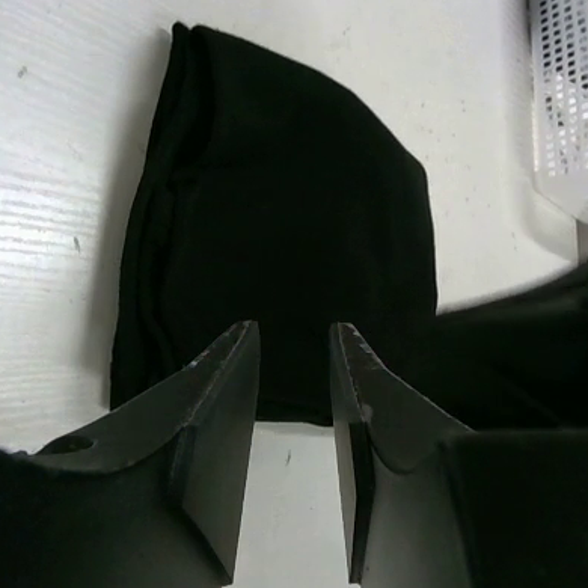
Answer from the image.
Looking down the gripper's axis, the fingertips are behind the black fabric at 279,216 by 0.120m.
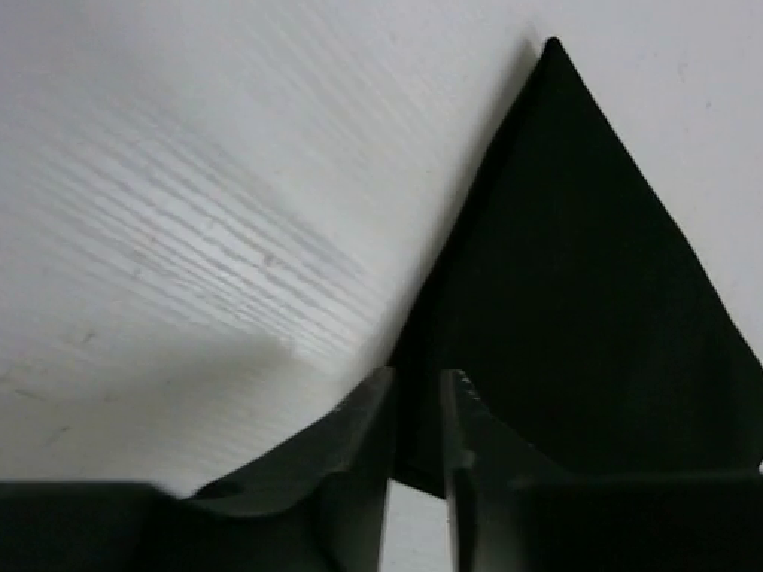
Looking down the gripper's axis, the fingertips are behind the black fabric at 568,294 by 0.081m.
